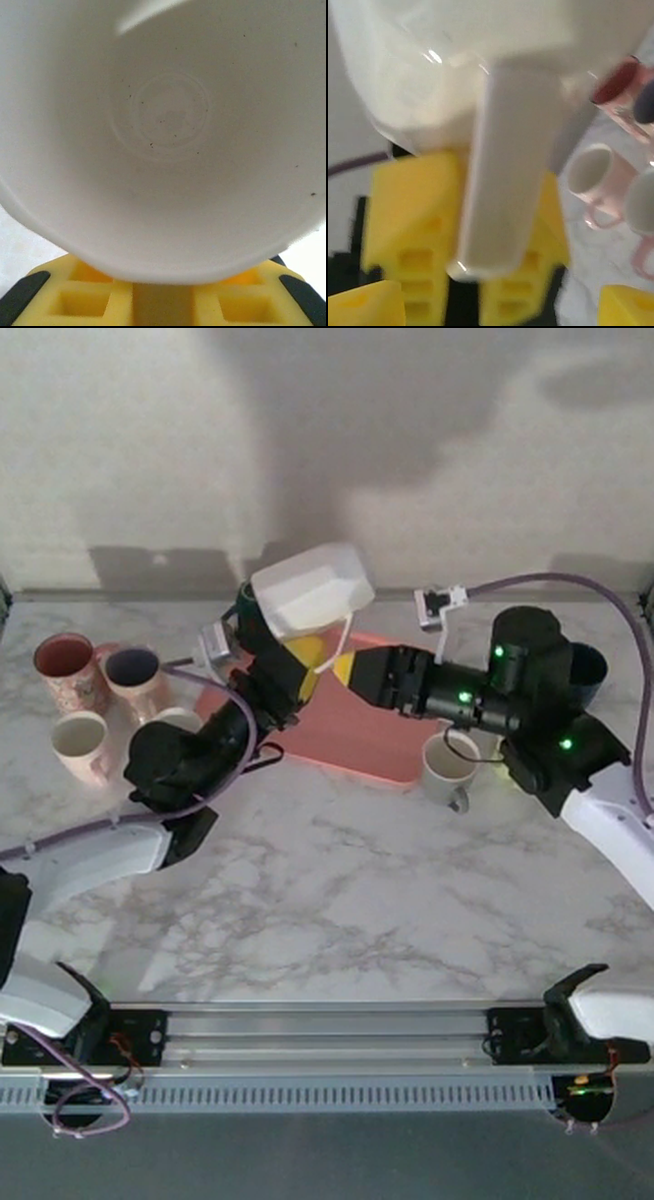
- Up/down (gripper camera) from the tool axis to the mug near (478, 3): Up
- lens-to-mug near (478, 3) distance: 71 mm
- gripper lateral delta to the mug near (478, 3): 4 mm left
